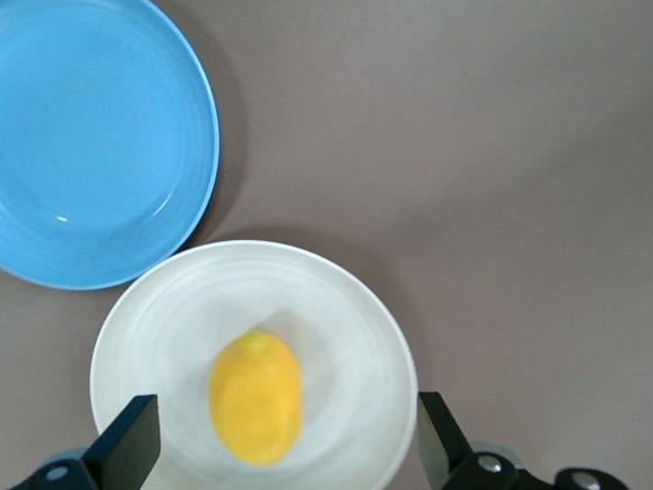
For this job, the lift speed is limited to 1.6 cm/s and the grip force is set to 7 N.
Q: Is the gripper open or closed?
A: The gripper is open.
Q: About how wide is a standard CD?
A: A standard CD is about 12 centimetres wide.
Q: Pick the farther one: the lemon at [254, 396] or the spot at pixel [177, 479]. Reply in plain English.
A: The spot at pixel [177, 479] lies farther out.
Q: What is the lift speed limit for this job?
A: 1.6 cm/s
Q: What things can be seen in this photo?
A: Two plates, a lemon and gripper fingers
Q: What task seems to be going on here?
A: Probably picking up or placing an item
